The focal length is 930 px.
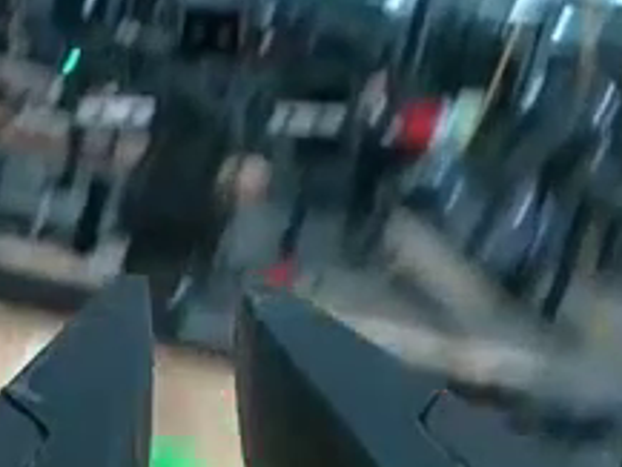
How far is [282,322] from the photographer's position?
0.308 feet

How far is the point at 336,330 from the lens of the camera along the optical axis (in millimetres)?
91

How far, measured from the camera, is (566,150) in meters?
0.651

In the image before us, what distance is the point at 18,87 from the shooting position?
1.869 metres

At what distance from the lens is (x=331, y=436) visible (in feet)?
0.255

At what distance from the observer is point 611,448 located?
0.808 m

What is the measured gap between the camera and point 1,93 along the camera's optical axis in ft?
5.881

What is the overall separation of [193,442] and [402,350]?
1.060 feet

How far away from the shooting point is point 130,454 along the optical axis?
67mm

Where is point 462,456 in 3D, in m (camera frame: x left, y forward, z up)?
(-0.010, 0.070, -0.015)

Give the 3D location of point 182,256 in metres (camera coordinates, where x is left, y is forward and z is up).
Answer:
(0.110, 0.781, -0.019)

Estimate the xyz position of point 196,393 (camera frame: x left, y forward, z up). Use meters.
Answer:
(0.087, 0.694, -0.118)

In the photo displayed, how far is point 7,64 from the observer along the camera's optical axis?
2.028 metres
